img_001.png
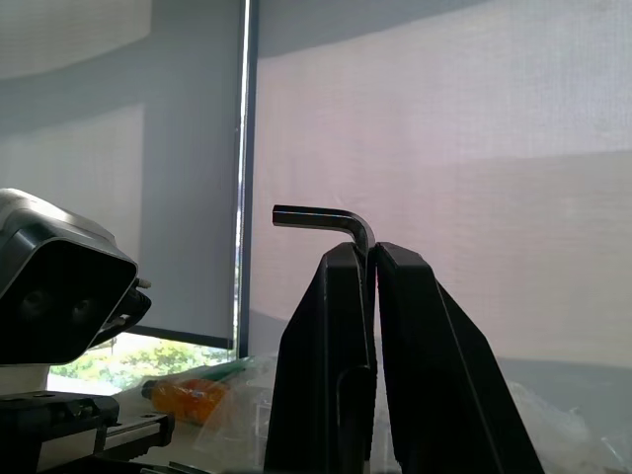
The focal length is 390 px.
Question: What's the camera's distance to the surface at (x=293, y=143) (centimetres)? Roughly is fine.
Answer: It's 81 centimeters away.

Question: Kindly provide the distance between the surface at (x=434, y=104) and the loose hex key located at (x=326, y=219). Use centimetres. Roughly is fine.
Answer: Straight line: 66 centimeters.

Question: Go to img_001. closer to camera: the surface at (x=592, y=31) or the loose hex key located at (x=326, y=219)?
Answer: Looks like the loose hex key located at (x=326, y=219).

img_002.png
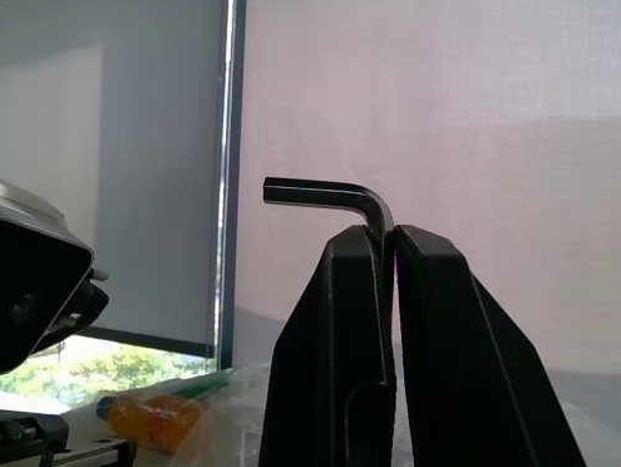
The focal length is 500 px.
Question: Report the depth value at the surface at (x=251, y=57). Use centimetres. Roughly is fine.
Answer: About 83 centimeters.

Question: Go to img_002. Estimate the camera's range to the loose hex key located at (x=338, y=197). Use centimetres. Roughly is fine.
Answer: Depth: 10 centimeters.

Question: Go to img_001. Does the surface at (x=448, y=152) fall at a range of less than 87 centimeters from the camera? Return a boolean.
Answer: true

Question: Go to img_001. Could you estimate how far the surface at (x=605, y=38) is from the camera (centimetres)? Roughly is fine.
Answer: That's 57 centimeters.

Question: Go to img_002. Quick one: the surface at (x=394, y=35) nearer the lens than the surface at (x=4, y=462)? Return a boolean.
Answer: false

